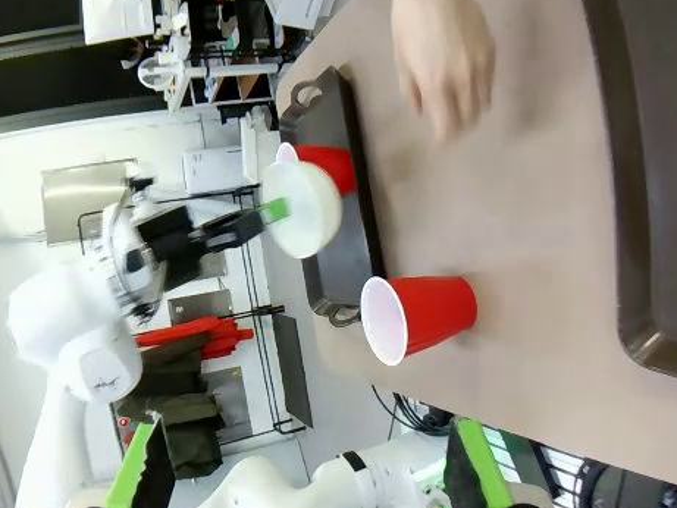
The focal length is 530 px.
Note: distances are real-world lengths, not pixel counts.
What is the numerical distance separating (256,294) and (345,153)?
3.796 metres

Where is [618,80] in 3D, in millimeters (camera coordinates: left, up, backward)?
(-215, 133, -353)

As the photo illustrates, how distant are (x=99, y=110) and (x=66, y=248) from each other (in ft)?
3.707

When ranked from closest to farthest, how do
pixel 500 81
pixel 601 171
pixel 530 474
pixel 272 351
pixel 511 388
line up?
pixel 601 171 → pixel 500 81 → pixel 511 388 → pixel 530 474 → pixel 272 351

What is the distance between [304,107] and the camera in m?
0.918

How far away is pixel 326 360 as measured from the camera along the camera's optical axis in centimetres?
103.9

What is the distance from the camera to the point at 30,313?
1.611ft

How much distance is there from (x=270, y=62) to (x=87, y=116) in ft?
5.856

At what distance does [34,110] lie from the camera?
365.3 centimetres

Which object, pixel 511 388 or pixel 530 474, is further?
pixel 530 474

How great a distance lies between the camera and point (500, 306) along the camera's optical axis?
21.78 inches

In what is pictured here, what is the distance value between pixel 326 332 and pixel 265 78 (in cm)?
284.6

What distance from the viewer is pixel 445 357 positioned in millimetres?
665

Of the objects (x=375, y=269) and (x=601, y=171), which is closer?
(x=601, y=171)

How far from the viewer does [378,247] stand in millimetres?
760

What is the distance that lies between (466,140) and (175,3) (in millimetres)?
2471

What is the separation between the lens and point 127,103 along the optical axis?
3914mm

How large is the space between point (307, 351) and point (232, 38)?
2535mm

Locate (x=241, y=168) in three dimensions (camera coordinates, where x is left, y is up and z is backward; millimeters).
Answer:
(753, 679, -4097)

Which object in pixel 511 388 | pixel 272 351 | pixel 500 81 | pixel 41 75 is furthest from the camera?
pixel 272 351

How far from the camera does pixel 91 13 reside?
93.73 inches

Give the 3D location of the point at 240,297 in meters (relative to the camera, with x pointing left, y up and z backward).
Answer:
(0.824, -0.362, -4.410)
